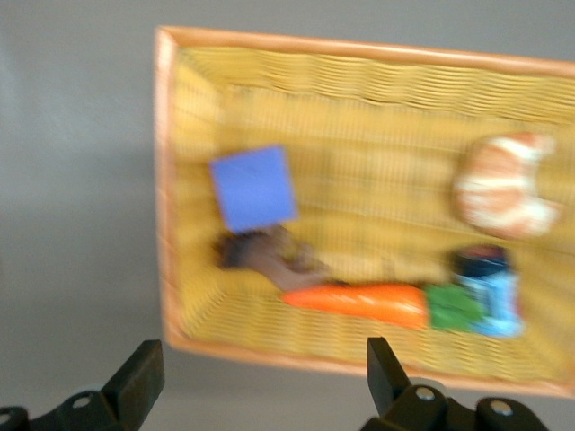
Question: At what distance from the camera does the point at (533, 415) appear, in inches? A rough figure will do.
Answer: 4 in from the camera.

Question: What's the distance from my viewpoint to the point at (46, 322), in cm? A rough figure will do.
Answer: Maybe 42 cm.

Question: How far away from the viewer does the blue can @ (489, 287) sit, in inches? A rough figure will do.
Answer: I'd estimate 13 in.

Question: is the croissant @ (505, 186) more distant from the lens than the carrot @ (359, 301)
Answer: No.

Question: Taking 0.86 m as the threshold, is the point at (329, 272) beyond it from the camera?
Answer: No.

